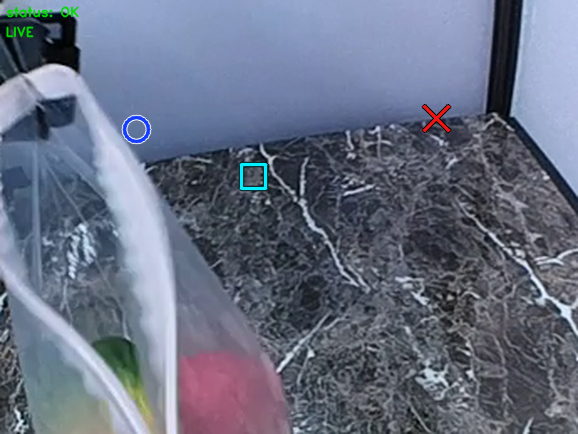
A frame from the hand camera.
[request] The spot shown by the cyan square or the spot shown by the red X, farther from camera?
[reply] spot shown by the red X
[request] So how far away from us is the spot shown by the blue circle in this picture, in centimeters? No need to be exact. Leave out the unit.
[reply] 78
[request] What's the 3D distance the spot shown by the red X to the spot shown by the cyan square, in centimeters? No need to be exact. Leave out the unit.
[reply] 31
